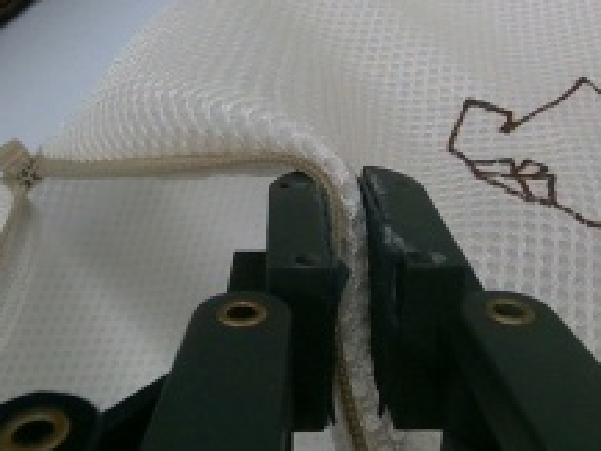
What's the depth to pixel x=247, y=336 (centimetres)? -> It's 6.9 centimetres away.
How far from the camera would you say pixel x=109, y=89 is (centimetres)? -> The camera is 16.6 centimetres from pixel x=109, y=89.
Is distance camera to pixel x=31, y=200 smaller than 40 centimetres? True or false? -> true
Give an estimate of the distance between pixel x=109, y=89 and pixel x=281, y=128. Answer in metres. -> I'd say 0.072 metres.
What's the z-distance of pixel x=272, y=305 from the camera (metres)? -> Pixel x=272, y=305 sits about 0.074 metres away.
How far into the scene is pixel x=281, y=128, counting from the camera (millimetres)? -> The camera is 117 millimetres from pixel x=281, y=128.
